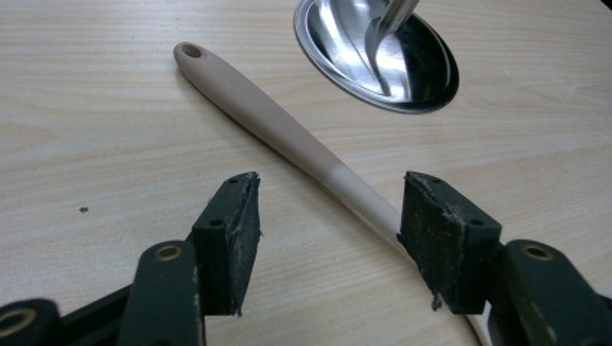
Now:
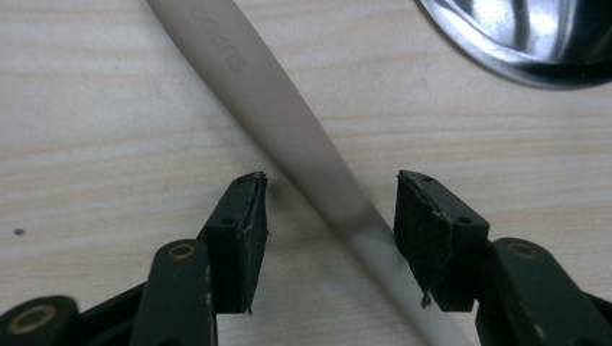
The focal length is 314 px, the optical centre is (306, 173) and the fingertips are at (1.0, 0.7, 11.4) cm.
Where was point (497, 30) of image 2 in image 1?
[373, 87]
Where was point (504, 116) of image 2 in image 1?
[391, 126]
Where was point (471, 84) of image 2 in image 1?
[368, 112]
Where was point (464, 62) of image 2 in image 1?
[361, 102]
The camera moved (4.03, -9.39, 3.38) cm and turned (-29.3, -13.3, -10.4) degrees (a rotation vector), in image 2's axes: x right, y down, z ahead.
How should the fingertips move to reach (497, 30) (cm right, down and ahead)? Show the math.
Same point in image 1: (373, 87)
Lens distortion: small
With the camera's turn undone = (373, 87) rotated by (29.3, 13.3, 10.4) degrees = (539, -130)
Disparity in y = -130 - 30 = -160 px
Pixels from centre = -130 - 173 = -303 px
Depth = (focal length * move down - pixels from centre * move ahead) / disparity = (314 * (-9.39) - (-303) * 3.38) / (-160) = (-2948.46 - (-1024.14)) / (-160) = -1924.32 / (-160) = 12.0 cm
Right of the camera = (x - centre x) * depth / focal length = (497 - 306) * 12.0 / 314 = 7.3 cm
Down from the camera = (y - centre y) * depth / focal length = (30 - 173) * 12.0 / 314 = -5.5 cm
From the fingertips = (right, down, depth) - fingertips = (7.3, -5.5, 12.0) - (1.0, 0.7, 11.4) = (6.3, -6.2, 0.6) cm
Between the fingers? no
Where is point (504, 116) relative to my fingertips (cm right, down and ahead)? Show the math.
Same point in image 1: (391, 126)
Lens distortion: small
With the camera's turn undone = (391, 126) rotated by (29.3, 13.3, 10.4) degrees = (540, -56)
Disparity in y = -56 - 116 = -172 px
Pixels from centre = -56 - 173 = -229 px
Depth = (focal length * move down - pixels from centre * move ahead) / disparity = (314 * (-9.39) - (-229) * 3.38) / (-172) = (-2948.46 - (-774.02)) / (-172) = -2174.44 / (-172) = 12.6 cm
Right of the camera = (x - centre x) * depth / focal length = (504 - 306) * 12.6 / 314 = 7.9 cm
Down from the camera = (y - centre y) * depth / focal length = (116 - 173) * 12.6 / 314 = -2.3 cm
From the fingertips = (right, down, depth) - fingertips = (7.9, -2.3, 12.6) - (1.0, 0.7, 11.4) = (6.9, -3.0, 1.2) cm
Between the fingers? no
